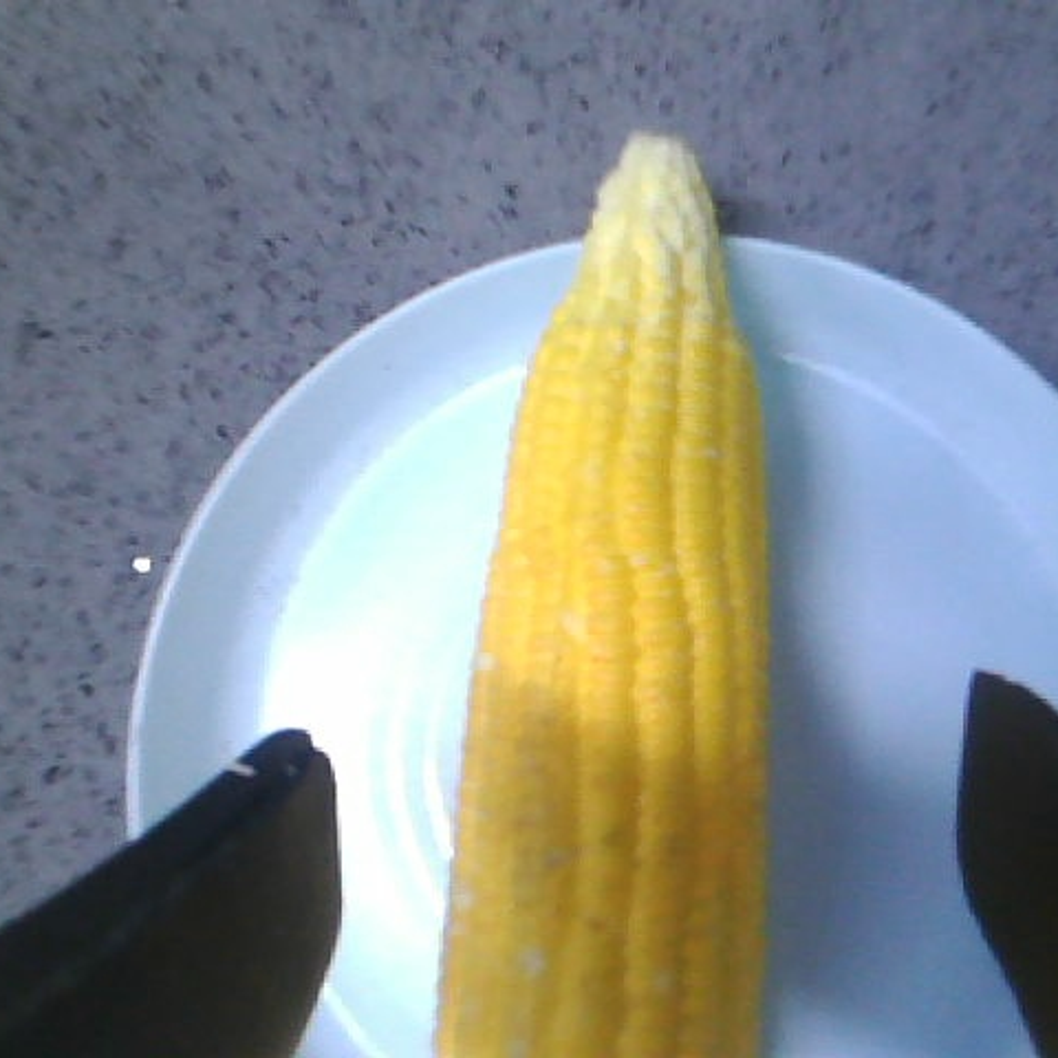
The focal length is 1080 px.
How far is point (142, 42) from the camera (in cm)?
23.9
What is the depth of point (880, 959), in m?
0.194
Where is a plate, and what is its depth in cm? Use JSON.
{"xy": [962, 530], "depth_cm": 20.0}
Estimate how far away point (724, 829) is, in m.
0.161
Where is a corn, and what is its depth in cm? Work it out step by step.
Position in the image: (605, 924)
Edge pixels: (487, 593), (765, 605)
Span in pixels = √((765 - 487)² + (605 - 593)²) = 278 px
Actual span ≈ 4.4 cm
Depth = focal length · actual span / span in pixels = 1080 · 4.4 / 278 = 17.1 cm
